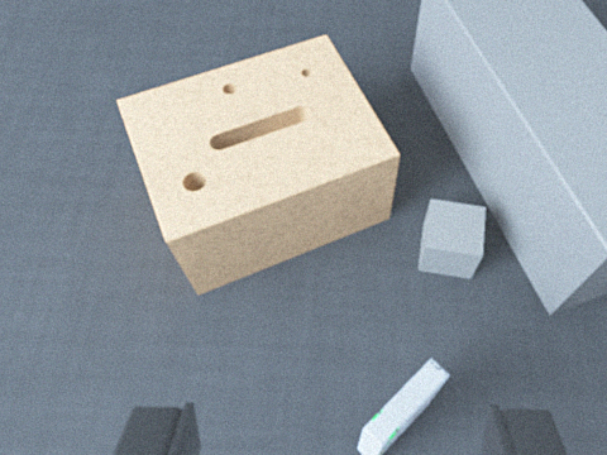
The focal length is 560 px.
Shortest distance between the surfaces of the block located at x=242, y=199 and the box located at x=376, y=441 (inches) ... 3.1
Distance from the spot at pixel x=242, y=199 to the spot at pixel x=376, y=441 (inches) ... 4.0
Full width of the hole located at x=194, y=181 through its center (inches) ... 0.4
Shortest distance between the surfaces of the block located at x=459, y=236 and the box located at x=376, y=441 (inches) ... 2.2
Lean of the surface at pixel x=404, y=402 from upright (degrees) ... 89
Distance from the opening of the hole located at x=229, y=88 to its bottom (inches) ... 0.2
